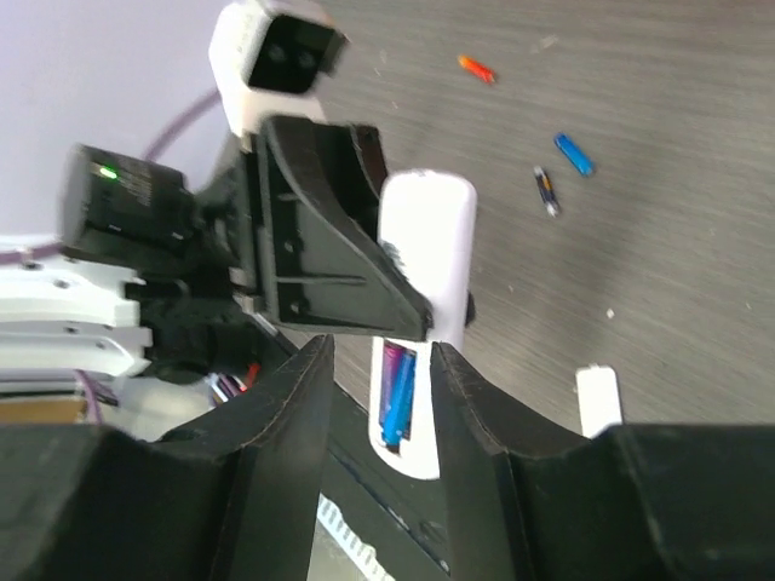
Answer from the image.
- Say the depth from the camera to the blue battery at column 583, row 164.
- The depth is 36.0 centimetres.
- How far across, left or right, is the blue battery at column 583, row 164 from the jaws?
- 15.0 centimetres to the right, approximately.
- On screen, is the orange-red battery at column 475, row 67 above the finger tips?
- Yes.
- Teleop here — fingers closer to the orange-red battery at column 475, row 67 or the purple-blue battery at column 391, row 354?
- The nearer one: the purple-blue battery.
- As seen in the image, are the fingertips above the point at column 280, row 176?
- No.
